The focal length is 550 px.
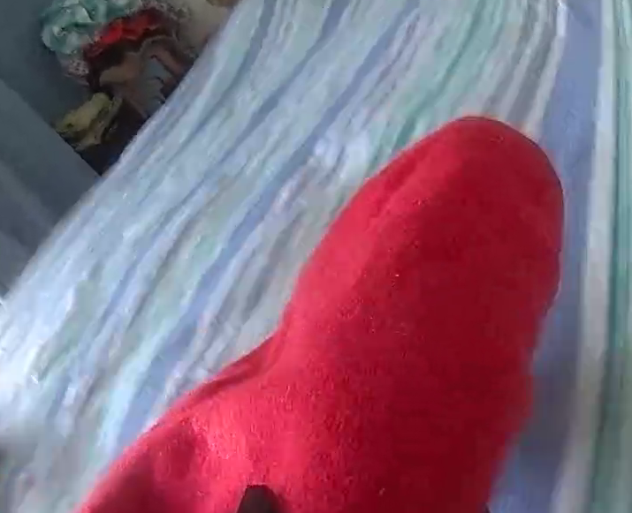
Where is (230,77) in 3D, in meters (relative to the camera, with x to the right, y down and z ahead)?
(-0.193, -0.408, 1.172)

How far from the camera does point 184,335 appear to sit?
476 mm

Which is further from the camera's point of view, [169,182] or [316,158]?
[169,182]

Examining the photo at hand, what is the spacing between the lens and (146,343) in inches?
20.32

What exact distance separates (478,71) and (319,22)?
0.647 m

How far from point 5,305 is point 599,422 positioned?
111.2 cm

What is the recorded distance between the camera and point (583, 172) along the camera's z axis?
336 mm

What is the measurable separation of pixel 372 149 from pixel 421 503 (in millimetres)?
467

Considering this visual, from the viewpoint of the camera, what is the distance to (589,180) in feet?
1.071

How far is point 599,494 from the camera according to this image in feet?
0.615

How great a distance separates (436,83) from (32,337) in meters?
0.668

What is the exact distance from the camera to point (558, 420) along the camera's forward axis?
0.225 meters

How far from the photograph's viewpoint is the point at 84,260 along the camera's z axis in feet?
2.733

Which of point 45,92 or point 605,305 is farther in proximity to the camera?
point 45,92

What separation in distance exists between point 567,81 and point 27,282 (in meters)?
1.003

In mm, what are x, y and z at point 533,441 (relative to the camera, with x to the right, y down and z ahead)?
(100, 82, 225)

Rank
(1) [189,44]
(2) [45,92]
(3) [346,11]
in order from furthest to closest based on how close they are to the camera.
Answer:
1. (1) [189,44]
2. (2) [45,92]
3. (3) [346,11]

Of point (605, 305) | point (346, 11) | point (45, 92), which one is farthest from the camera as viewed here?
point (45, 92)

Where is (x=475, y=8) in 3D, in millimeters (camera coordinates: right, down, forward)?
(231, -392, 754)

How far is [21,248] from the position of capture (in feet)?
5.399

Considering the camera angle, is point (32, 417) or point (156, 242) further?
point (156, 242)

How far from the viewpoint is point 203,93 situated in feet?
3.919

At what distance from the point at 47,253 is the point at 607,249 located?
1.060m
